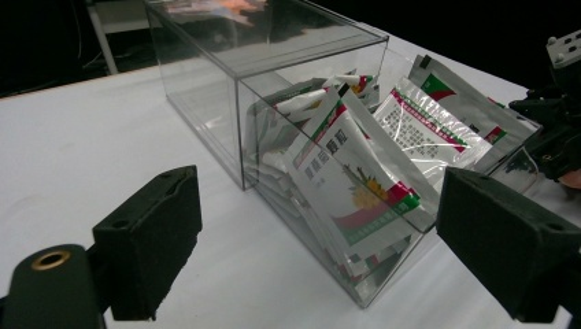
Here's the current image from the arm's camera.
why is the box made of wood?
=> it isn't wood, it's clear see-through plastic or something similar.
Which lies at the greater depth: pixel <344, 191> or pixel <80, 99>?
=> Pixel <80, 99>
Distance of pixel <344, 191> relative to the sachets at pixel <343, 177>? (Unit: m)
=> 0.008 m
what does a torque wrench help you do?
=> it lets you tighten a bolt or nut to a set amount of torque.
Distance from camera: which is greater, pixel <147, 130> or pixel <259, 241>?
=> Pixel <147, 130>
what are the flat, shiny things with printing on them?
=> foil sachets
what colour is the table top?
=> white
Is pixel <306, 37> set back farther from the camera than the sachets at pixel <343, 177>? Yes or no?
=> Yes
